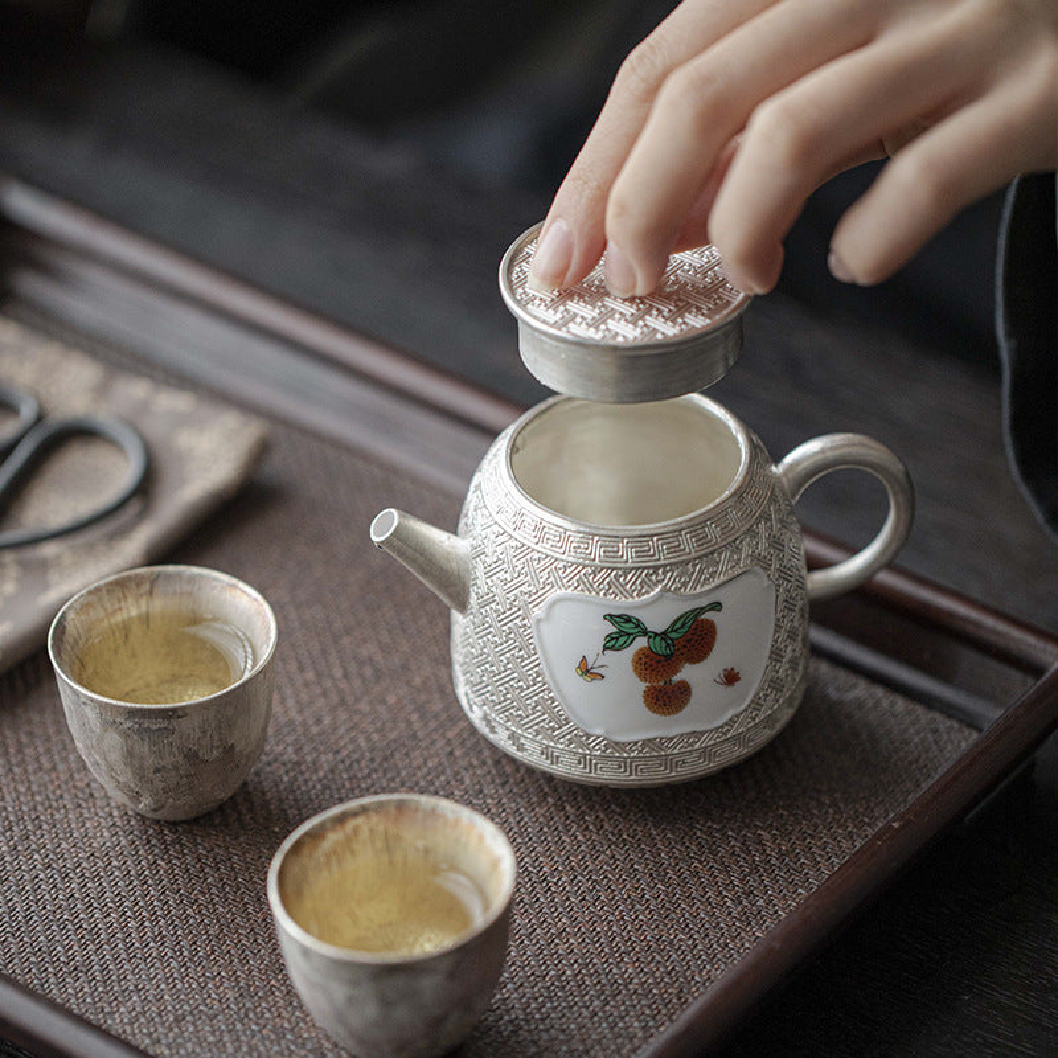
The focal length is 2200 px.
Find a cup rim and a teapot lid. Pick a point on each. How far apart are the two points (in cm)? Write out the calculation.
Cup rim: at (389, 956), depth ≈ 44.0 cm
Teapot lid: at (627, 329), depth ≈ 46.2 cm
Offset in the image plane ≈ 13.6 cm
Depth offset = 46.2 - 44.0 = 2.2 cm
Straight-line distance = sqrt(offset in the image plane^2 + depth offset^2) = sqrt(13.6^2 + 2.2^2) = 13.8 cm
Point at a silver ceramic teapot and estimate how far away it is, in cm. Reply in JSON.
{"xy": [636, 585], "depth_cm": 48.0}
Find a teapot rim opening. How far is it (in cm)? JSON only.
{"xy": [630, 525], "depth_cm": 51.8}
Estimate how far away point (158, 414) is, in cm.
62.3
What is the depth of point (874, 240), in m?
0.428
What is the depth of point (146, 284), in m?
0.672
